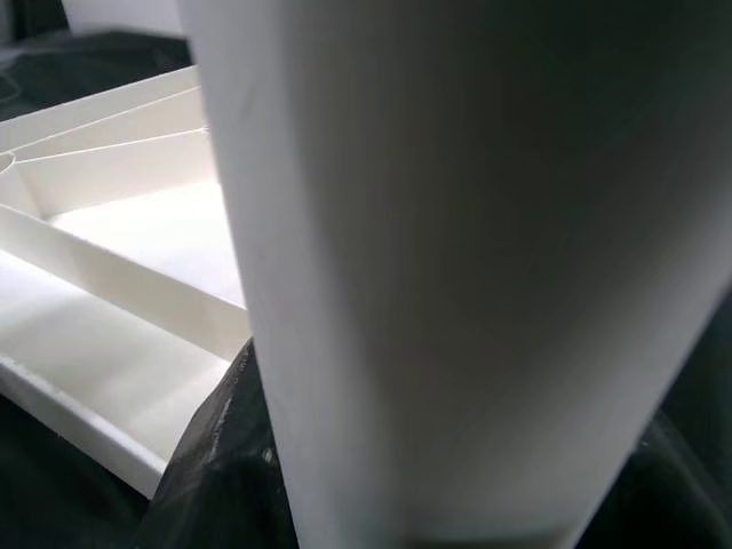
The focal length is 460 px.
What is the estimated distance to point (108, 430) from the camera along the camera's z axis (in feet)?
0.437

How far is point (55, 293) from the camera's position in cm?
21.9

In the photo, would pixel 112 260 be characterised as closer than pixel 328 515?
No

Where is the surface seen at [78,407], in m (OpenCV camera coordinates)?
(-0.089, 0.044, 0.143)

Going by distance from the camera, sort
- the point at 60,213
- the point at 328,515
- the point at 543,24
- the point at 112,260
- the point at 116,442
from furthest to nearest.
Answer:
the point at 60,213
the point at 112,260
the point at 116,442
the point at 328,515
the point at 543,24

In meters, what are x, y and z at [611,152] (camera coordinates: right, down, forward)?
(0.023, -0.011, 0.044)

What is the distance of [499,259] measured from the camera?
47 millimetres

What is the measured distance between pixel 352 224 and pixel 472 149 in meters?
0.014

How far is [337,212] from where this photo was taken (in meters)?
0.049

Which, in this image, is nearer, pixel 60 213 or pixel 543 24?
pixel 543 24

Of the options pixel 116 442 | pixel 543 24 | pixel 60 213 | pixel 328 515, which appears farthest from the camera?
pixel 60 213

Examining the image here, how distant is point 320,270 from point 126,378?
15.6cm

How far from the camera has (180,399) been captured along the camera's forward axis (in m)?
0.167

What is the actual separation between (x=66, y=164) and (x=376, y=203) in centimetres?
28.4

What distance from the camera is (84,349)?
188 mm

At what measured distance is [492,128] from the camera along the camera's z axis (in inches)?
1.66

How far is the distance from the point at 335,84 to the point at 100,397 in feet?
0.553

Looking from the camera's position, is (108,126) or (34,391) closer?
(34,391)

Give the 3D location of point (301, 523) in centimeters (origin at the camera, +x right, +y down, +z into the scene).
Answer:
(-0.9, 3.5, 6.3)

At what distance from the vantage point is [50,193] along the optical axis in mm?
266

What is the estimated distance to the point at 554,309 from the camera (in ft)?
0.164

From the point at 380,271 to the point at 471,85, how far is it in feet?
0.066
